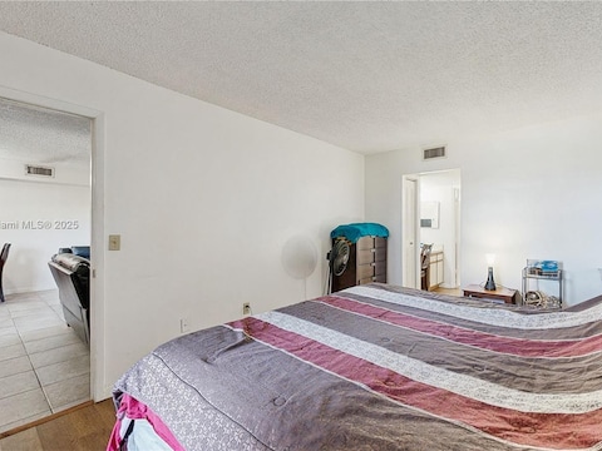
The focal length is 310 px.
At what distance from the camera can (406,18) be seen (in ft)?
5.34

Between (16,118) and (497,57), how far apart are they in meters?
4.48

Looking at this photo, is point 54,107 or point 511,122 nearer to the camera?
point 54,107

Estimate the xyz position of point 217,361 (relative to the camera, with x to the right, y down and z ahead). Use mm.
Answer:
(-311, 517, 1181)

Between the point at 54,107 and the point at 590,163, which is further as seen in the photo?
the point at 590,163

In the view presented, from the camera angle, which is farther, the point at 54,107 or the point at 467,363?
the point at 54,107

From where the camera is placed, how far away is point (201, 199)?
2.86 meters

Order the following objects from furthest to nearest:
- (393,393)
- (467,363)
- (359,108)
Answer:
(359,108)
(467,363)
(393,393)

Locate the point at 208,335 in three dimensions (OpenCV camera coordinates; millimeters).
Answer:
(-413, 500, 1418)

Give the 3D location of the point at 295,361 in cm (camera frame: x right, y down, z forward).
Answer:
(-2, 52, 116)

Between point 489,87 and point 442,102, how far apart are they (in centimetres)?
40

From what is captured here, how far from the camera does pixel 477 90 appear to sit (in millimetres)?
2439

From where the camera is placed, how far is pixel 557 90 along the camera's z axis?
7.82 feet

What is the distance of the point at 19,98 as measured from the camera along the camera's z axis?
1.99 m

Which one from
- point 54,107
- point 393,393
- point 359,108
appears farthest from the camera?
point 359,108

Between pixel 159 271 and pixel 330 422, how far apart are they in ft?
7.17

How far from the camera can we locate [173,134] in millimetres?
2665

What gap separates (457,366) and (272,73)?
2.18m

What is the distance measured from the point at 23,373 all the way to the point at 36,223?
182 inches

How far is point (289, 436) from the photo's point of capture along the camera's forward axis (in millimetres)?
759

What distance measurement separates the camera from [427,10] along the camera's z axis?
1558mm

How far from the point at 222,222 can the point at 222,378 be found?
6.92 feet

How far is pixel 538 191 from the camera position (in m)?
3.22
